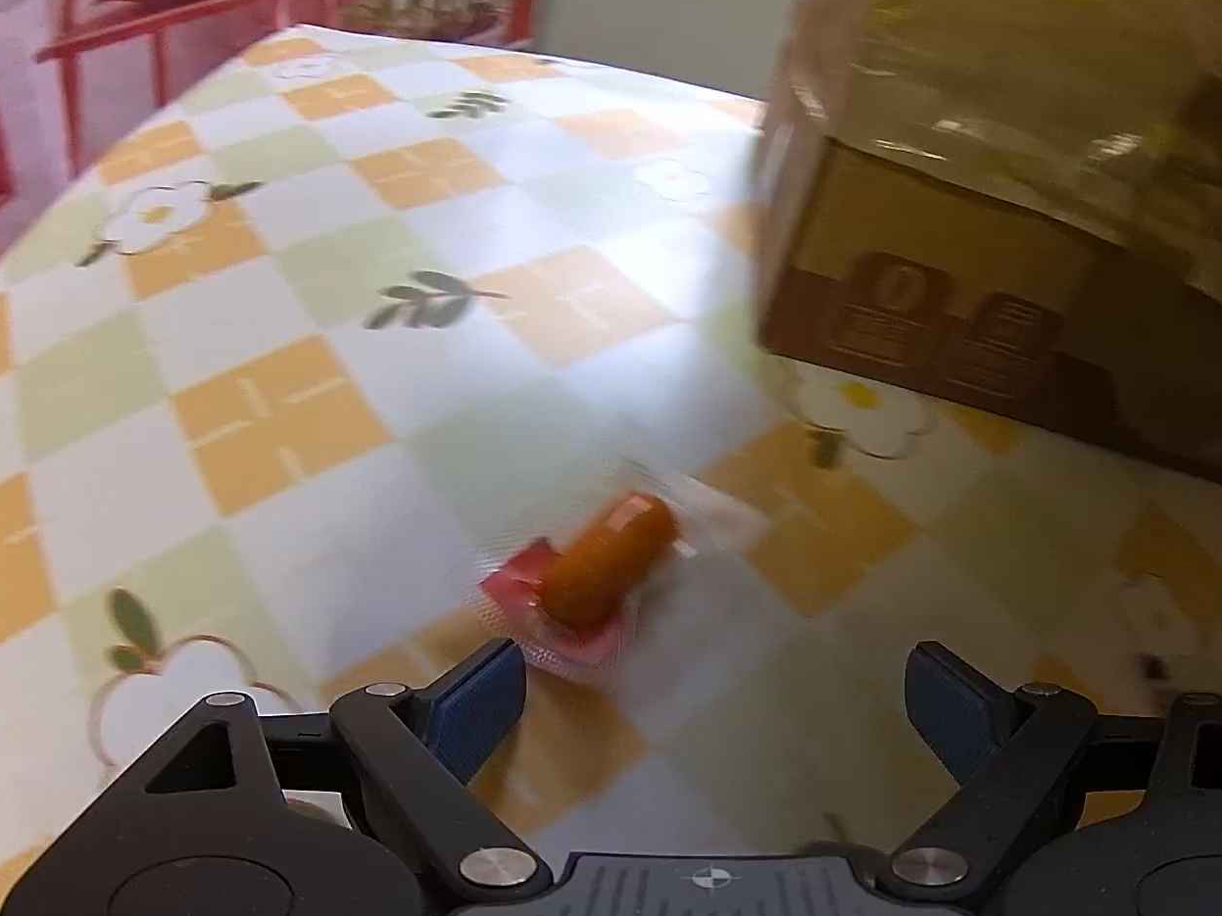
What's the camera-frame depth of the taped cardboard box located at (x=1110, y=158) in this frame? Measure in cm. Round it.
approximately 18 centimeters
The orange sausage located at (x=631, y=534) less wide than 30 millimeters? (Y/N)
Y
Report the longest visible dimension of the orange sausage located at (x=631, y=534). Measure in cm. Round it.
approximately 4 centimeters
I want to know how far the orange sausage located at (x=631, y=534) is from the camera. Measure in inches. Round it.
approximately 7 inches
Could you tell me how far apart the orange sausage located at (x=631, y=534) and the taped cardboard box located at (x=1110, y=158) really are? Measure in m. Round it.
approximately 0.17 meters
